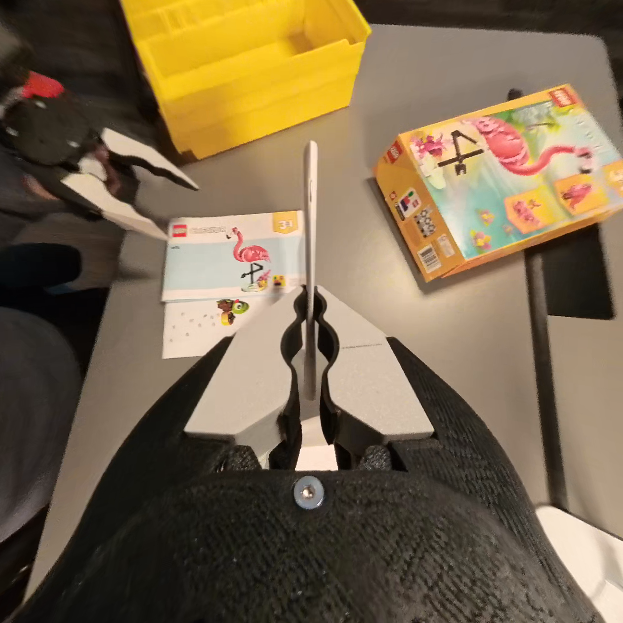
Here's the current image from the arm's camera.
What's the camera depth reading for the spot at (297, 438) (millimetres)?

316 millimeters.

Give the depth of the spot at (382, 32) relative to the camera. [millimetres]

472 millimeters.

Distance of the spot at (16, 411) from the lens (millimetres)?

321 millimeters.

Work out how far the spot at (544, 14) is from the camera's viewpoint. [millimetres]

1466 millimeters.

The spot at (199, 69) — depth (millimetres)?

450 millimeters.

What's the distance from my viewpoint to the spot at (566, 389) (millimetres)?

333 millimeters.

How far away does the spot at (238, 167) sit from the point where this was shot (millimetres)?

409 millimeters.

